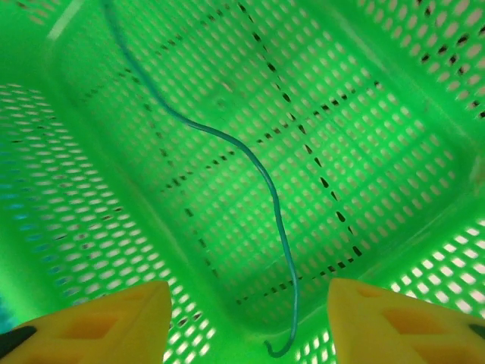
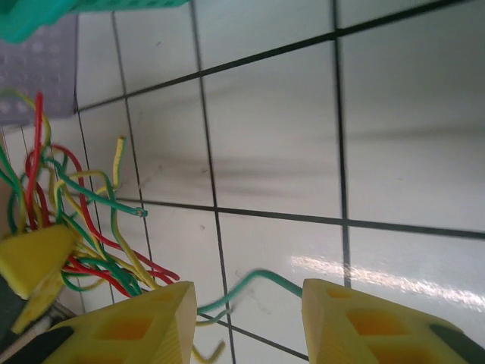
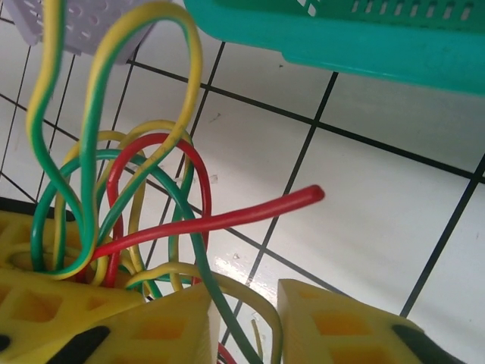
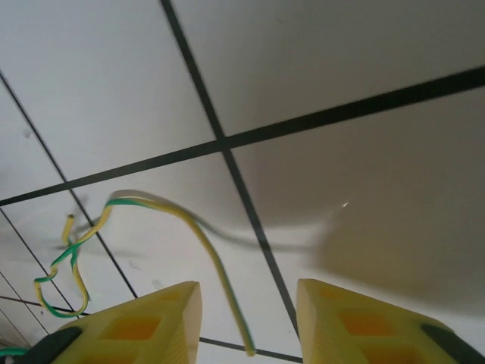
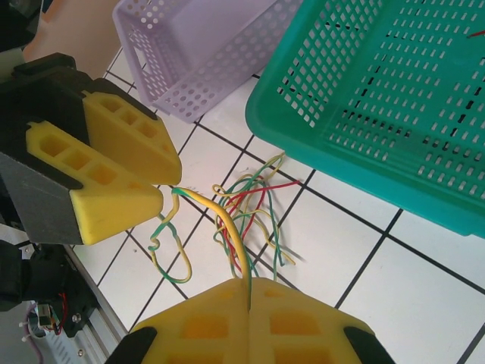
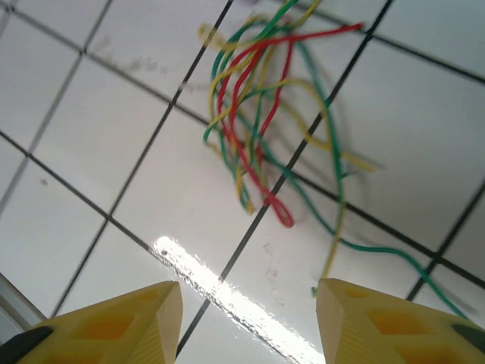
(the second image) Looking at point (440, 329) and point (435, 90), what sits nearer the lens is point (440, 329).
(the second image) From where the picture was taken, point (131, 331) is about 7 cm away.
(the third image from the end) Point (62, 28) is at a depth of 10 cm.
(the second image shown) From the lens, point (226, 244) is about 23 cm away.
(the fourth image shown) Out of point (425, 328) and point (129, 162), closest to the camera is point (425, 328).
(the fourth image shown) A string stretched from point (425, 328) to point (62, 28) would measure 14 cm.
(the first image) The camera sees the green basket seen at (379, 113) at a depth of 19 cm.
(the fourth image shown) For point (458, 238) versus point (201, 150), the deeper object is point (201, 150).
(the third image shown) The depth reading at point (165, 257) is 27 cm.
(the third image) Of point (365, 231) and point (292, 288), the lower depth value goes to point (292, 288).
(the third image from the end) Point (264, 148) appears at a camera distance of 9 cm.
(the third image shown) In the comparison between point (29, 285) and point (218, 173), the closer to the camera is point (29, 285).
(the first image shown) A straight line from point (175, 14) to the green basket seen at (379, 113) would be 16 cm long.
